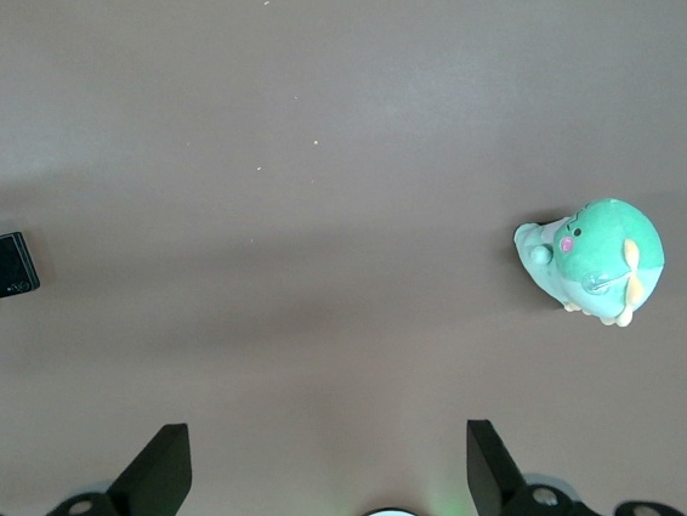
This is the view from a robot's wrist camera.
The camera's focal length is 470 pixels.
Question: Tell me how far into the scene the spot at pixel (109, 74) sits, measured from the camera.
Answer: Somewhere near 61 cm.

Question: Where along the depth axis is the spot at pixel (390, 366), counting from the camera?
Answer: Maybe 67 cm.

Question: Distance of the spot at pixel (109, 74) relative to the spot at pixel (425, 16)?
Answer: About 41 cm apart.

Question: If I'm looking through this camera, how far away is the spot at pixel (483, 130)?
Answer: Estimated at 59 cm.

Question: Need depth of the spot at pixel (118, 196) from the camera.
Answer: That's 64 cm.

